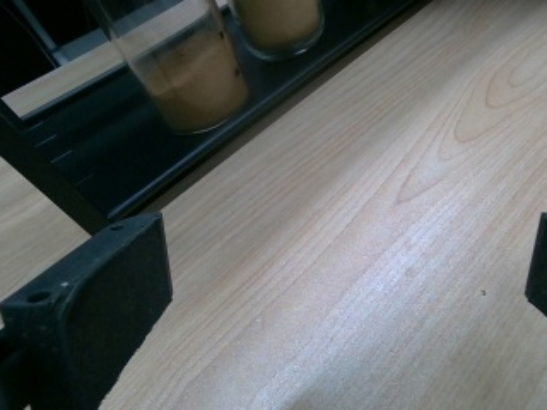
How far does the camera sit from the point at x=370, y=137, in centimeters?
26.4 cm.
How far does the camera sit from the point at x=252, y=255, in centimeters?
22.3 cm.
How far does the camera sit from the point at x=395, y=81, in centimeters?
30.5 cm.
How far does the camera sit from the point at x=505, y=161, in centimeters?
20.7 cm.
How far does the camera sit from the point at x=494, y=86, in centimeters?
25.8 cm.
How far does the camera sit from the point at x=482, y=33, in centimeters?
31.8 cm.
